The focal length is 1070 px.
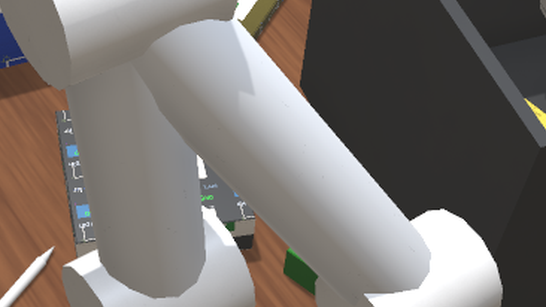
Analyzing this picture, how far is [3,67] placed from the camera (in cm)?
83.4

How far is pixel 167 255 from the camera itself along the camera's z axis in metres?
0.473

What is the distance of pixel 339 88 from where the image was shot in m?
0.773

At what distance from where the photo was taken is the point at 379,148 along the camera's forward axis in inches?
28.74

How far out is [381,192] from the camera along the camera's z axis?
1.576 feet
